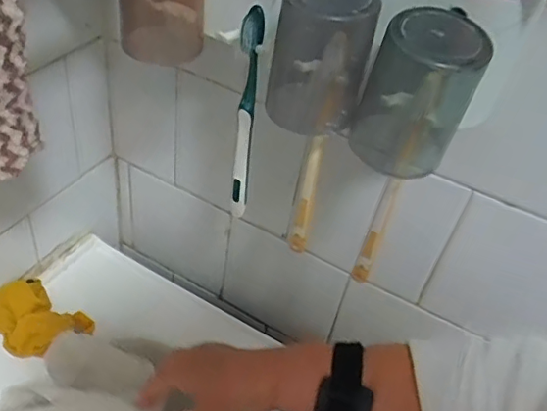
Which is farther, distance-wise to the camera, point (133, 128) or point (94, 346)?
point (133, 128)

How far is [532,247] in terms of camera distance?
489mm

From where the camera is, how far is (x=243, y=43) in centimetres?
38.4

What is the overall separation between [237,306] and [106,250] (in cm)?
19.2

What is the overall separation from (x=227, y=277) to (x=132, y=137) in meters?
0.214

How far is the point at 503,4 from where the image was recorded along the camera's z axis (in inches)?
12.82

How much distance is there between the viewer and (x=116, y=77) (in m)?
0.628

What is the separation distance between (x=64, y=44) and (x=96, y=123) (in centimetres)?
11.9

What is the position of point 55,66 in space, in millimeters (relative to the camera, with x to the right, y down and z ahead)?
(-223, -141, 558)

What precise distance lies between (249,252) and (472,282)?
253 millimetres

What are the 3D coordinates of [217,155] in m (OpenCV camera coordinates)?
(-0.064, -0.055, 0.621)

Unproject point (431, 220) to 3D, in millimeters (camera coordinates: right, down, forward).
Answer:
(147, 15, 528)

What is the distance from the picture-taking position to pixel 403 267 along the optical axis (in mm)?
572

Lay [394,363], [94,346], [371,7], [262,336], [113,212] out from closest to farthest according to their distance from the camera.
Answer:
1. [371,7]
2. [394,363]
3. [94,346]
4. [262,336]
5. [113,212]

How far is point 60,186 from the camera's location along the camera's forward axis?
0.629 metres

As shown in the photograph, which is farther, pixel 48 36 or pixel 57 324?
pixel 57 324

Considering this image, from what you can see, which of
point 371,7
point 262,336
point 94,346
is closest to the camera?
point 371,7

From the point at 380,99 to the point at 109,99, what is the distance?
39.5 centimetres

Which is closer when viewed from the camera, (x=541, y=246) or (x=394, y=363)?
(x=394, y=363)

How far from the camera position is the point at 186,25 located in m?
0.416

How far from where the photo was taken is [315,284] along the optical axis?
2.134ft

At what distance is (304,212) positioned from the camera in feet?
1.446

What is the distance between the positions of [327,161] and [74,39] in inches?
11.34
